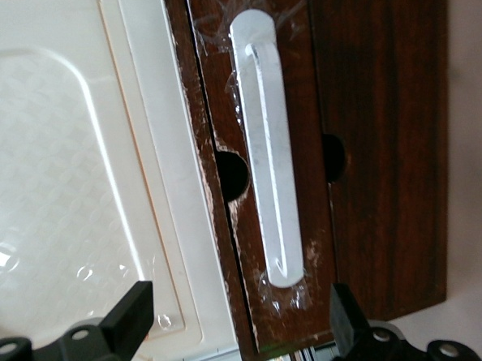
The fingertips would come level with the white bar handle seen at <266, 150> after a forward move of 3 inches.
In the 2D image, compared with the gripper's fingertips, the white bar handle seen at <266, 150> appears higher.
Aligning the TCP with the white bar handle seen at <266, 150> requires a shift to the right.
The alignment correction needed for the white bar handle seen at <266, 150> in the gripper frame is 1 inch right and 2 inches up.
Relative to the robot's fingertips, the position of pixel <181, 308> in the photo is lower.
